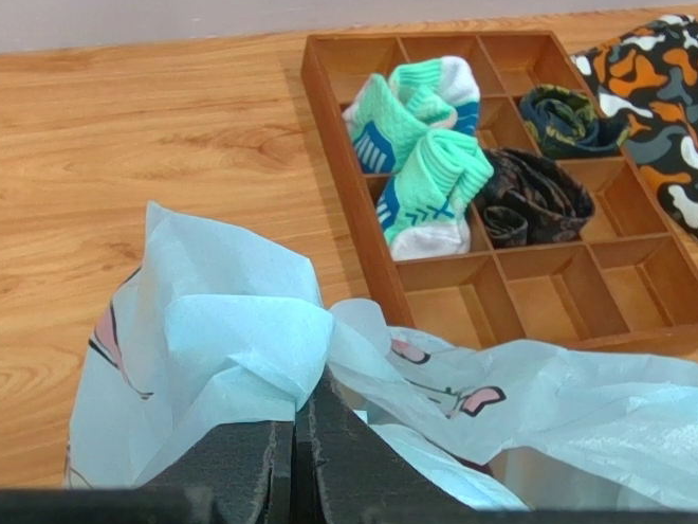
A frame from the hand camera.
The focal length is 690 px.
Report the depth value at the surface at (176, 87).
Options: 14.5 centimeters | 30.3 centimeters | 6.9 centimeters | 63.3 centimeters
63.3 centimeters
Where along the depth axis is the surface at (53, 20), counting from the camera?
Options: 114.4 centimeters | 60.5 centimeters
60.5 centimeters
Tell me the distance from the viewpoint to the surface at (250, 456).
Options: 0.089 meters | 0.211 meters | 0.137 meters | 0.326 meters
0.089 meters
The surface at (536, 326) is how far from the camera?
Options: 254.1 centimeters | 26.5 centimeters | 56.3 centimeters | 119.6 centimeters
56.3 centimeters
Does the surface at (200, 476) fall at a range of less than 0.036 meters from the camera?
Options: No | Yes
No
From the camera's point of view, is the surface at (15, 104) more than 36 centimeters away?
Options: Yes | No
Yes
